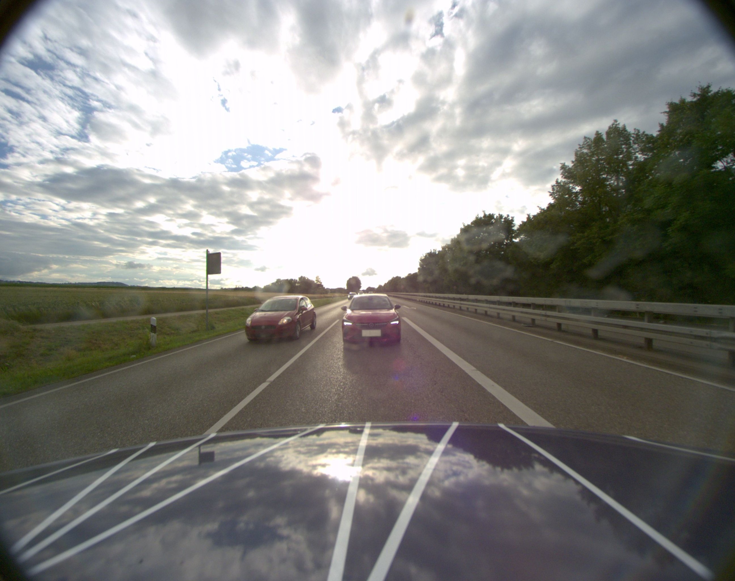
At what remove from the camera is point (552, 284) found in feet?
85.0

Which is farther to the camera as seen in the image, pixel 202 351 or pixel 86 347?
pixel 86 347

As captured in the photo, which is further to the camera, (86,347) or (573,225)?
(573,225)

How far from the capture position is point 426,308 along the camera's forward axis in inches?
886

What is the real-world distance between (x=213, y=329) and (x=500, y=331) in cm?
1271

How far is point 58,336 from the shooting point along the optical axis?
872 centimetres

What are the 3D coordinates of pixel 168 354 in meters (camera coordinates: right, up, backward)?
(-5.96, -1.81, -7.67)

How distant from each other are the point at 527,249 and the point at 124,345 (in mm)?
30145

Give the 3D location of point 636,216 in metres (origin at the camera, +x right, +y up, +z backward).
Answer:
(16.54, 4.78, -15.98)

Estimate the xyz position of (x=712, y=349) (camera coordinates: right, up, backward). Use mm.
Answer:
(5725, -936, -4300)

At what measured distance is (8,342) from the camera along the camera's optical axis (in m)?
7.53

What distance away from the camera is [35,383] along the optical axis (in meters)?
5.08

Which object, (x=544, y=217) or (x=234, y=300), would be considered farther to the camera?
(x=234, y=300)

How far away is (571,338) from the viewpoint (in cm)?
779

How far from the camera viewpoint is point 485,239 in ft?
123

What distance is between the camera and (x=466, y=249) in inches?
1561

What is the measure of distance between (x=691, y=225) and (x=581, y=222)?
1142cm

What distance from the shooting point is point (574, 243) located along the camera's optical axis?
19.5m

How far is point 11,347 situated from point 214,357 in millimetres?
5983

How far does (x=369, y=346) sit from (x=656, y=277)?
1925cm

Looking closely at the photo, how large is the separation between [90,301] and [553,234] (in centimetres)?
3434

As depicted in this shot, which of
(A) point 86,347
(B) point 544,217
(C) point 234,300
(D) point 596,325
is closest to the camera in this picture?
(D) point 596,325

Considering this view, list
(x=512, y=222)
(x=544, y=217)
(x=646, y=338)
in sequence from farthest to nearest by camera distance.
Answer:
1. (x=512, y=222)
2. (x=544, y=217)
3. (x=646, y=338)
